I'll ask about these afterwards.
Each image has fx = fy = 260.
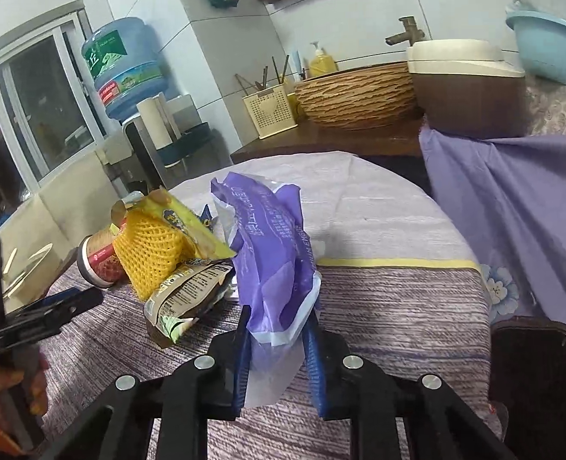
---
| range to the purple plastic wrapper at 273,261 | 11.6 cm |
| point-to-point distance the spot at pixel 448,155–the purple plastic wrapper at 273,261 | 44.5 cm |
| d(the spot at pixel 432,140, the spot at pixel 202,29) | 75.5 cm |
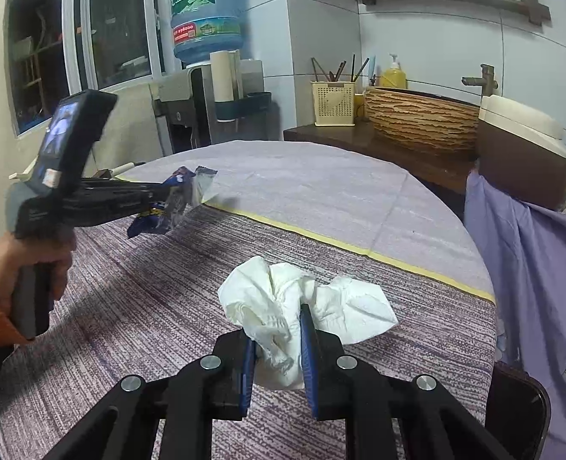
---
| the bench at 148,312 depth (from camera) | 21.8 cm |
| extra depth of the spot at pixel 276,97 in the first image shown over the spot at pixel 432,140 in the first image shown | 35.0 cm |
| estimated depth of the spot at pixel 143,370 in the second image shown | 16.7 cm |
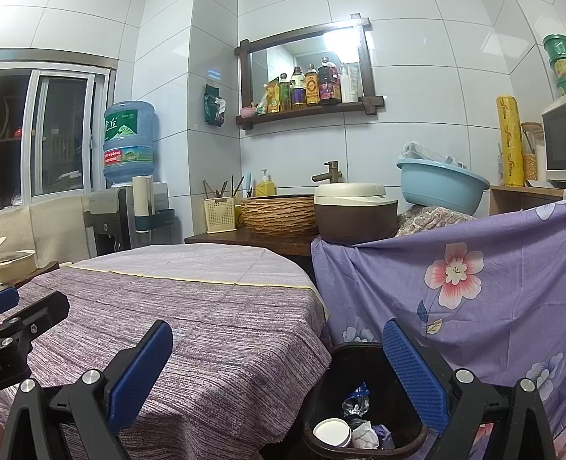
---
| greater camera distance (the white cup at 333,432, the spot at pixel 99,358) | The white cup at 333,432 |
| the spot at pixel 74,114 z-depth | 96.6 cm |
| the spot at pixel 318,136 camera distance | 122.2 cm |
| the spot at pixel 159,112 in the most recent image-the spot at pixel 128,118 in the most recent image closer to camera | The spot at pixel 128,118 in the most recent image |
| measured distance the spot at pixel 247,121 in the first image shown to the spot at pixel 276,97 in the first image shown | 13.5 cm |
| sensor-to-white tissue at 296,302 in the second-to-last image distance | 11.9 cm |
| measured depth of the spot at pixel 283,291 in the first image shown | 10.6 cm |
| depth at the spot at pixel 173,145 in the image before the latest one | 101.5 cm |
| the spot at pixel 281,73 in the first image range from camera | 90.9 cm |
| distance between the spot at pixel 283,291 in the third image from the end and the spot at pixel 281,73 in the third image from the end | 103.1 cm |
